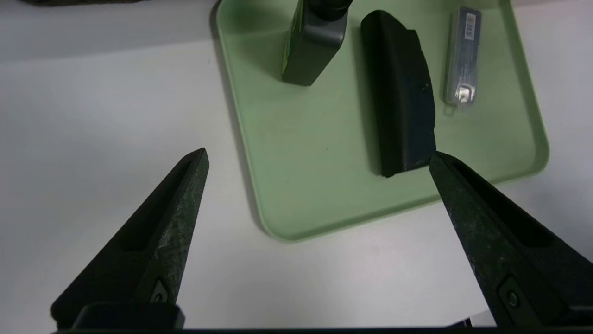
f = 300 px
How far does the camera sit from the surface at <138, 233> (cm)?
Answer:
roughly 8.1 cm
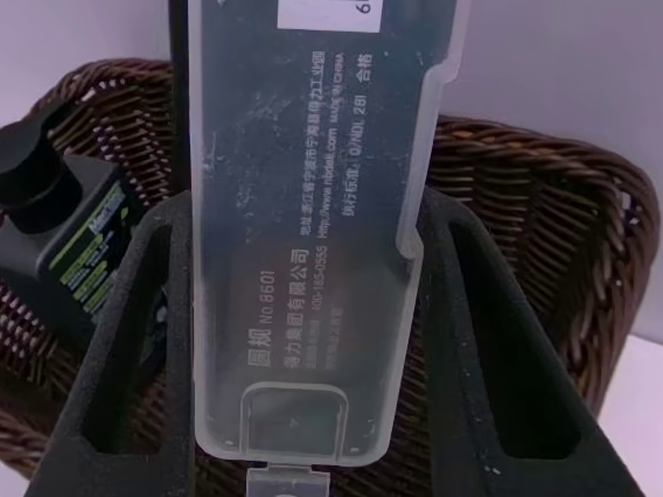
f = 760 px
How far does the camera sit from the surface at <656, 128> (cm)?
Answer:
roughly 27.7 cm
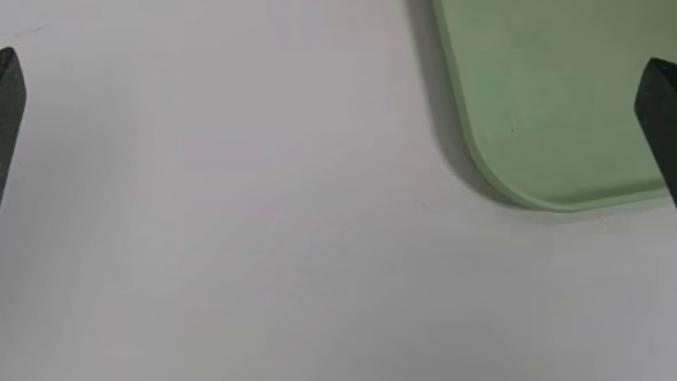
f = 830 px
How far does the camera sit from the surface at <541, 89> (cm)?
Answer:
roughly 31.8 cm
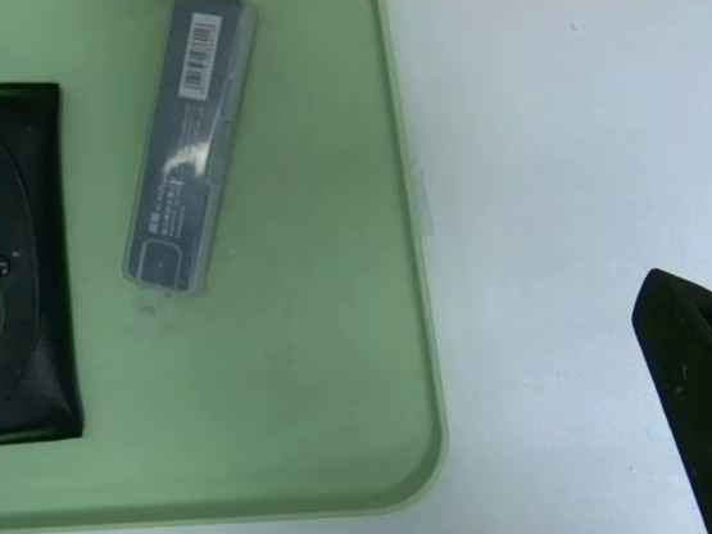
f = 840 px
How far does the camera sit from the surface at <467, 379> (cm)?
Answer:
roughly 34.5 cm
